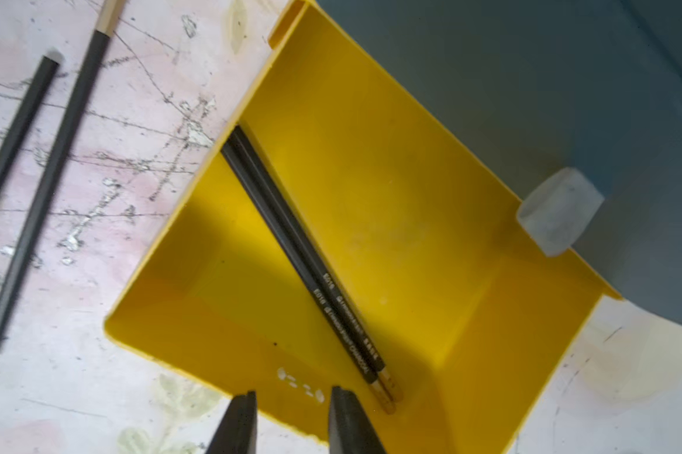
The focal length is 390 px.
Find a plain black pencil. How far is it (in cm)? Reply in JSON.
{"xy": [370, 380], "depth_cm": 22.6}
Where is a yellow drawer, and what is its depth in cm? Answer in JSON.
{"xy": [475, 311], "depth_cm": 23.8}
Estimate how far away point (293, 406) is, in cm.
16.5
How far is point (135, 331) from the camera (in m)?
0.143
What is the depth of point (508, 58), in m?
0.090
